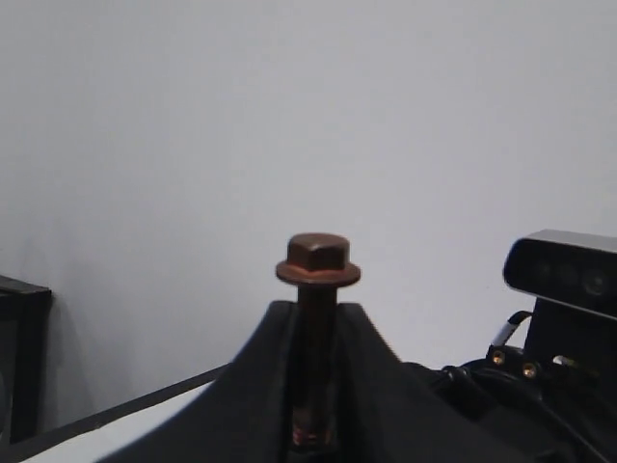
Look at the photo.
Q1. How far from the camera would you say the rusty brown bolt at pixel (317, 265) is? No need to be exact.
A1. Around 0.11 meters.

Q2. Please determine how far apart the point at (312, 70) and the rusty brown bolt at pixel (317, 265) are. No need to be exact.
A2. 0.74 meters

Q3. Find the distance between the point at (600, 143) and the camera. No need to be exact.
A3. It's about 0.57 meters away.

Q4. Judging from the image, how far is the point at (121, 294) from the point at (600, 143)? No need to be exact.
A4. ~1.08 meters

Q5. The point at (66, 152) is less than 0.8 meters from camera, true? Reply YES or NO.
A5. NO

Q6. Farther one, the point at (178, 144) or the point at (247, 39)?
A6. It's the point at (178, 144).

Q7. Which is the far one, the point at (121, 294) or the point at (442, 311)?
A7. The point at (121, 294) is the more distant one.

